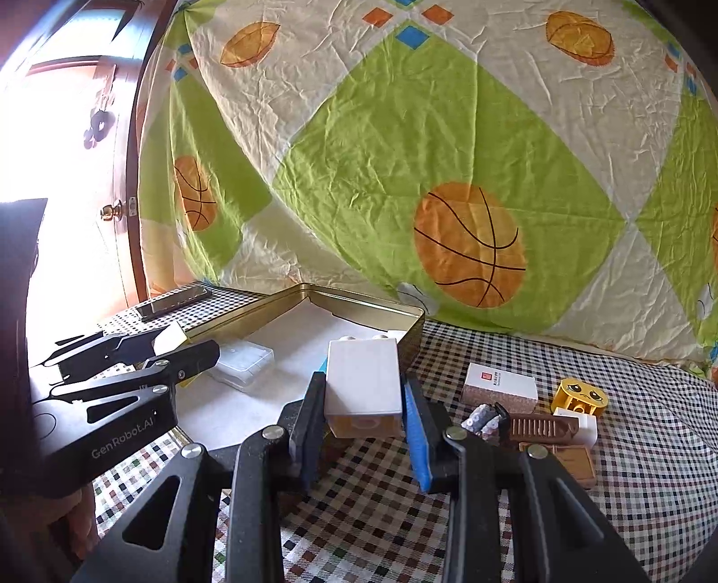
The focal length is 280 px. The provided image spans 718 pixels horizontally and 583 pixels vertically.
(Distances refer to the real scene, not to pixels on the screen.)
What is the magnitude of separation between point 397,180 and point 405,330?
0.649ft

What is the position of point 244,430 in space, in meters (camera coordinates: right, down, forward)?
(-0.097, 0.101, 0.197)

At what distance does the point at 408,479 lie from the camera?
172 millimetres

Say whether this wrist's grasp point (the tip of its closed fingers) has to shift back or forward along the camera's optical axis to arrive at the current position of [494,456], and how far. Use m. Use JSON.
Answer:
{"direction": "back", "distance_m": 0.061}

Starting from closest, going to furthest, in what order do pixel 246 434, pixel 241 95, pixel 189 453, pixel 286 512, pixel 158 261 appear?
1. pixel 189 453
2. pixel 286 512
3. pixel 246 434
4. pixel 241 95
5. pixel 158 261

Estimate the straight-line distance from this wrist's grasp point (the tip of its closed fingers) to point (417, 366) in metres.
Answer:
0.20

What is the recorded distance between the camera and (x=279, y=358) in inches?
12.01

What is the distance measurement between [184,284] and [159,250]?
11.4 cm

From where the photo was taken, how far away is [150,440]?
0.07m

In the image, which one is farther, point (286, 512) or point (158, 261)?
point (158, 261)

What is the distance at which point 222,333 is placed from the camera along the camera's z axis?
301mm

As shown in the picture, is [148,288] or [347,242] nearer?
[347,242]

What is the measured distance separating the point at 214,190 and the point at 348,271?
1.019 ft

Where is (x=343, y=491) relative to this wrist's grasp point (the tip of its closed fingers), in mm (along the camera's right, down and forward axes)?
(-14, 90, 31)

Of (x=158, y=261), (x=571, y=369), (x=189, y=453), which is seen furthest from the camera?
(x=158, y=261)

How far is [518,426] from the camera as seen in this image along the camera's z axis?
0.614ft

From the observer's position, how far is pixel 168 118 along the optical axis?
0.41m

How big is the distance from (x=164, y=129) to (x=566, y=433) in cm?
87.2

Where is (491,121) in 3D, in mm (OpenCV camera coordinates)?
(162, -235, 260)

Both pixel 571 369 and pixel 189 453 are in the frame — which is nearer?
pixel 189 453

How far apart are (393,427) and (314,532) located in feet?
0.32

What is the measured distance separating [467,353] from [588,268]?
0.21 m

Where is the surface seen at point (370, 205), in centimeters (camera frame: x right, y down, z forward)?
(1.2, -14.0, 35.5)

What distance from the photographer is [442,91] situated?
26.4cm

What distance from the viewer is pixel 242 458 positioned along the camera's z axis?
63 mm

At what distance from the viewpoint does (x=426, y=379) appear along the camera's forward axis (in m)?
0.29

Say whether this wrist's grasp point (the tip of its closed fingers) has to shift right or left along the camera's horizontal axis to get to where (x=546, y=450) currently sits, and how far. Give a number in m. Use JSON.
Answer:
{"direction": "right", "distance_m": 0.055}
